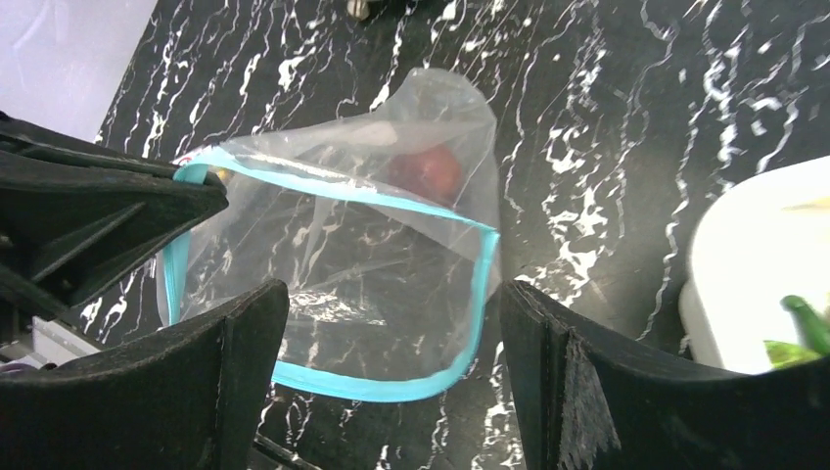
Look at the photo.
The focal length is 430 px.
The white plastic tub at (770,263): left or right of the hand?
Answer:
right
After going 11 cm forward, am I still short of the white plastic tub? Yes or no?
Answer:
no
